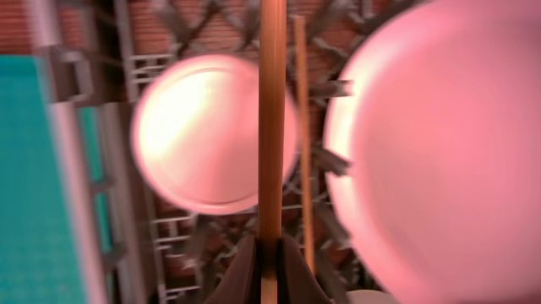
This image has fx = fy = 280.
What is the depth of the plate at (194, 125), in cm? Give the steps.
Actual size ≈ 9.2 cm
Edges: (194, 57), (194, 211)
Apparent size = 211 − 57 = 154 px
Distance from the camera = focal length × actual size ÷ apparent size = 280 × 9.2 ÷ 154 = 16.7 cm
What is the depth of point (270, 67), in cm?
7.3
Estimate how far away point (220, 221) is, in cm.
25.9
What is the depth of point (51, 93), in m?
0.14
